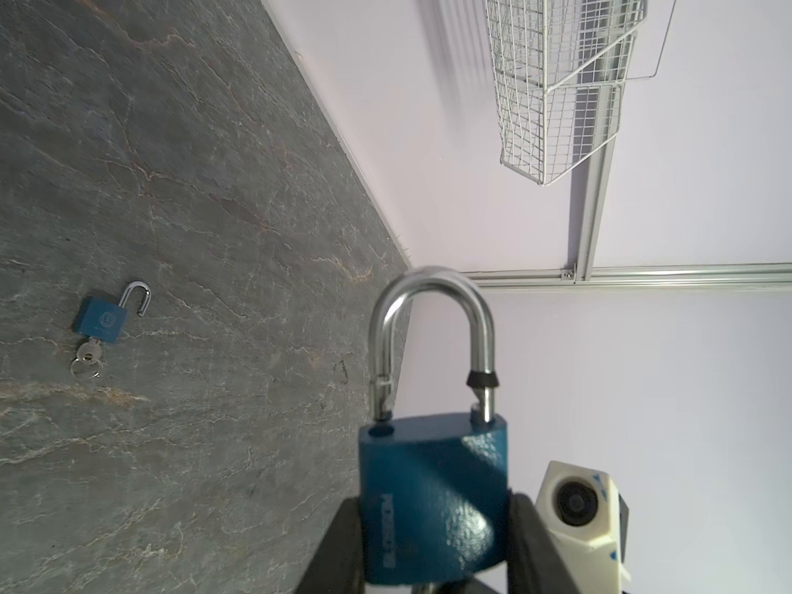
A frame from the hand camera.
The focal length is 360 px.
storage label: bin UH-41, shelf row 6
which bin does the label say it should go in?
bin UH-41
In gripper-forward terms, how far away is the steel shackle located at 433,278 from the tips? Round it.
1 centimeter.
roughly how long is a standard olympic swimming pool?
50 metres
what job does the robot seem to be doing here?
it seems to be picking up or moving padlocks.
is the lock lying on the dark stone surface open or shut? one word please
open
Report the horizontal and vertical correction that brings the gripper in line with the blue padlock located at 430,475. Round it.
0 centimeters to the right, then 2 centimeters up.
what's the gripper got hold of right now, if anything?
it's holding a blue padlock with a silver shackle.
